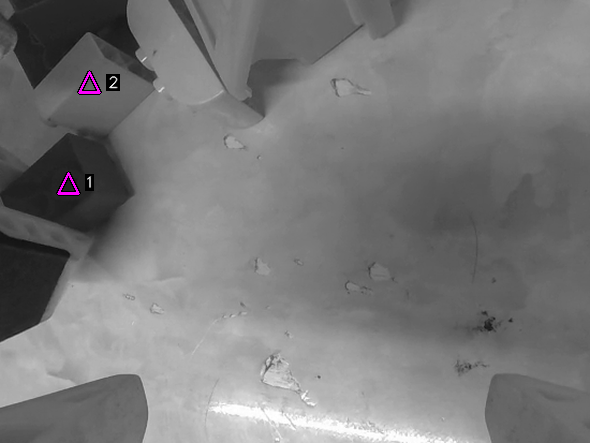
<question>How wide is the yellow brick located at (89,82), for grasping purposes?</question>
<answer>about 4.2 centimeters</answer>
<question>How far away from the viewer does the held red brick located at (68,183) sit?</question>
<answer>about 17.9 centimeters</answer>
